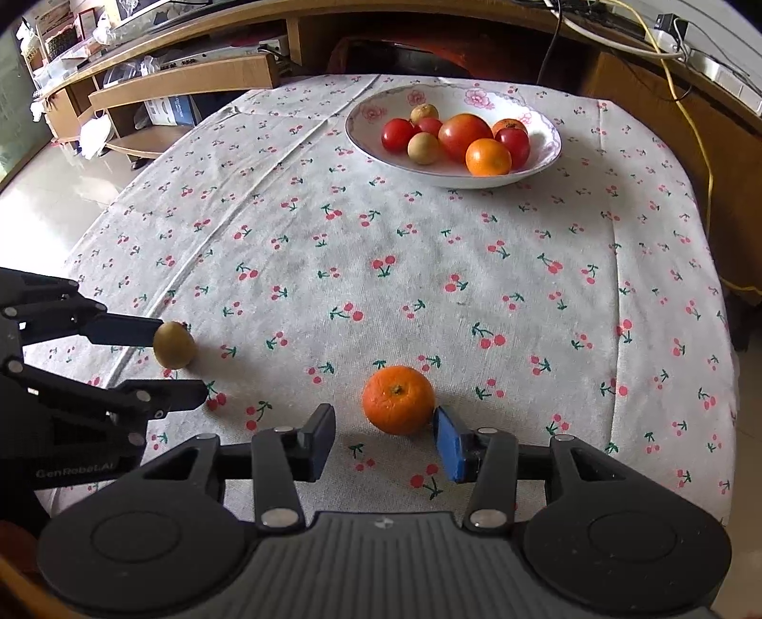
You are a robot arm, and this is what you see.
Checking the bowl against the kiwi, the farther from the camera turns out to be the bowl.
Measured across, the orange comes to 3 centimetres.
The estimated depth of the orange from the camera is 14 centimetres.
